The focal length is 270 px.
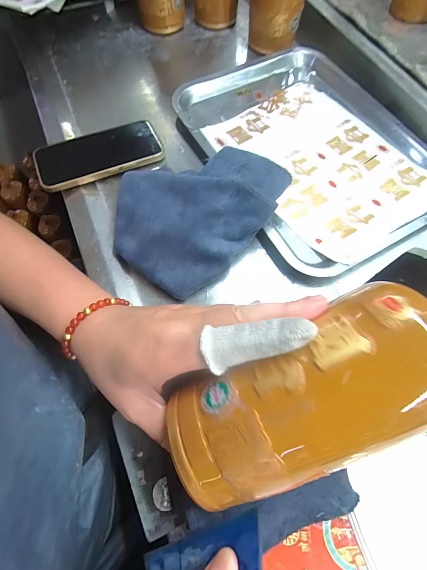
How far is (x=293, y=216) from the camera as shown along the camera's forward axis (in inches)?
13.41

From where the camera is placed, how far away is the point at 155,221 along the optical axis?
0.958 feet

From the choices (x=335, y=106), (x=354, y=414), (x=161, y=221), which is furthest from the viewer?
(x=335, y=106)

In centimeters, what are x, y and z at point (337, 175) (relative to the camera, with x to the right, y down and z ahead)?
(16.6, -14.6, 36.4)

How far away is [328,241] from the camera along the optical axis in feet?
1.043

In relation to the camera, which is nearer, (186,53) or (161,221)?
(161,221)

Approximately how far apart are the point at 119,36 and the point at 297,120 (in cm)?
36.7

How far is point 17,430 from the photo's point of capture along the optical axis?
15.2 centimetres

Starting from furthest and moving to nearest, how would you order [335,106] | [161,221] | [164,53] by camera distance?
[164,53]
[335,106]
[161,221]

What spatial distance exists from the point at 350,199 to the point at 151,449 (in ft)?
1.166

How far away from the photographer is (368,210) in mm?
340

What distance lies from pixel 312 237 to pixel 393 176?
15.7 cm

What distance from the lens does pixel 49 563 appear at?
150mm

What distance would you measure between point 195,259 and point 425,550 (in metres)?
0.307

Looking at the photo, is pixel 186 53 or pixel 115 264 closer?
pixel 115 264

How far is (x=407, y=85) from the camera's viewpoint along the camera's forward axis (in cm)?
37.5

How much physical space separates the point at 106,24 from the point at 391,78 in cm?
50.5

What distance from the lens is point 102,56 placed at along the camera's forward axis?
0.476m

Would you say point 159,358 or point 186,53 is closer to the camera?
point 159,358

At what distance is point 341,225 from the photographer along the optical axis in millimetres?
329

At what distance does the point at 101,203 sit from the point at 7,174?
0.918m

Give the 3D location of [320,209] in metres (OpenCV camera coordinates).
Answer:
(0.135, -0.094, 0.343)

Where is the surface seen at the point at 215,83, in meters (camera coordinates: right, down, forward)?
(0.004, -0.306, 0.424)
